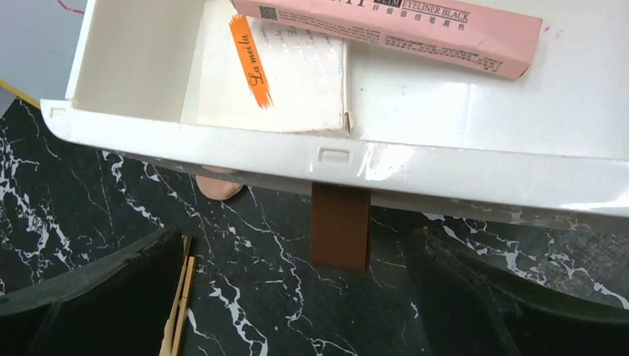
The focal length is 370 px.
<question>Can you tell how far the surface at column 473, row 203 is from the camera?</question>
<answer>Relative to the camera, the surface at column 473, row 203 sits at a depth of 10.9 centimetres.</answer>
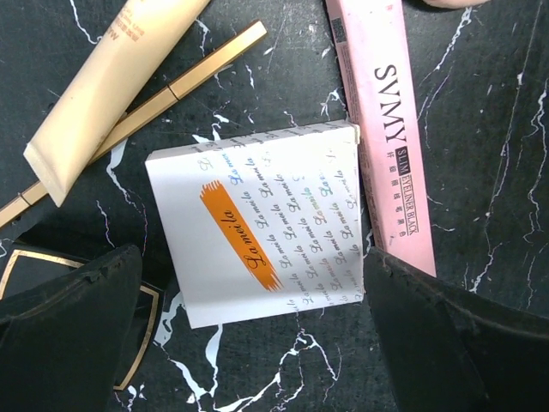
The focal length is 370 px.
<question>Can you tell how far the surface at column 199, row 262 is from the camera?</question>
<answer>Relative to the camera, the surface at column 199, row 262 sits at a depth of 14.9 centimetres.</answer>
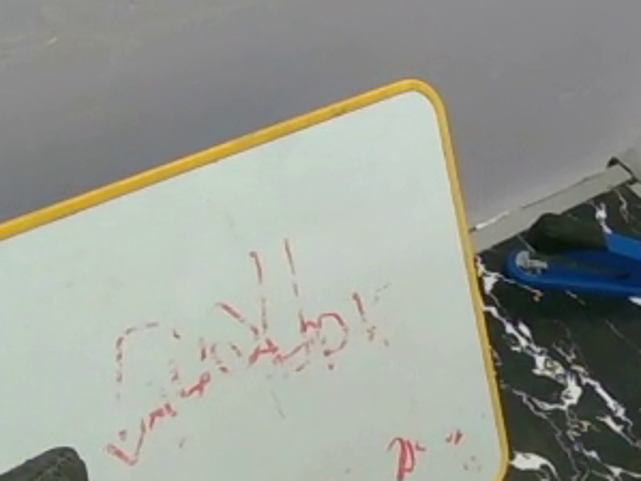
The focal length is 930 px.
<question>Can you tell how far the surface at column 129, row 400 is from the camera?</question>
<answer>Relative to the camera, the surface at column 129, row 400 sits at a depth of 45.1 centimetres.</answer>
